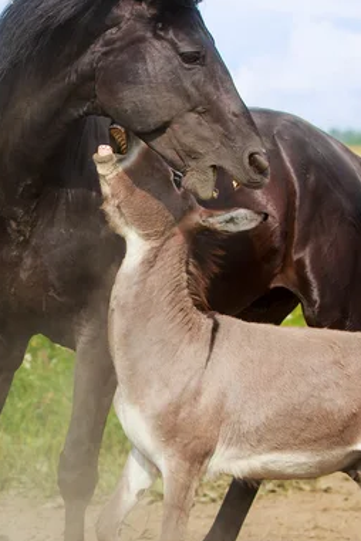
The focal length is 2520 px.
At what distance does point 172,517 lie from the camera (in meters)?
8.77

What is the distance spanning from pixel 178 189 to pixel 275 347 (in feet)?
2.30

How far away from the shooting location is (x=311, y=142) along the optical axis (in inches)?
473

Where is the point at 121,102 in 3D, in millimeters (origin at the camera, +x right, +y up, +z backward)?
(-218, 619, -9328)

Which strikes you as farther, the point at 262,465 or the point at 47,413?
the point at 47,413

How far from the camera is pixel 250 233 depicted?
11.2m

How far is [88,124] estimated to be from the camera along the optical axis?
33.9 feet

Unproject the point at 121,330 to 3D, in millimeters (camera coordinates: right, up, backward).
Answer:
(-211, -214, -9039)

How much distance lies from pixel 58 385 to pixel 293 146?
189 inches

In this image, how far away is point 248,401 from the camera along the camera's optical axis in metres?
8.94

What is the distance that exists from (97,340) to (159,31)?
142 centimetres

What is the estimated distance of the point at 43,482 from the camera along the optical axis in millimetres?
13901

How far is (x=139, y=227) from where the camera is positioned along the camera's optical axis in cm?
897

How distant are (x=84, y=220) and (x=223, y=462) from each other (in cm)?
156

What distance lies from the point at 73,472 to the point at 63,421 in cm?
503

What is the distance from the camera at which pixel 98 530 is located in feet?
30.6

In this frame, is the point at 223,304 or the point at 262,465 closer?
the point at 262,465

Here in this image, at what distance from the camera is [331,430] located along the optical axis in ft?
29.5

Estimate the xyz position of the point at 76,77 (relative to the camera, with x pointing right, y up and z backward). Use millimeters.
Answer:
(-398, 736, -9621)

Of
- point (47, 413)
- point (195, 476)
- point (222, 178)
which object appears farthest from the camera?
point (47, 413)

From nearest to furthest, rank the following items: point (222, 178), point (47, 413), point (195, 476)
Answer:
1. point (195, 476)
2. point (222, 178)
3. point (47, 413)

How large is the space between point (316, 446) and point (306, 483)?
5.92 metres

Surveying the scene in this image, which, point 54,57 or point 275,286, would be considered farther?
point 275,286
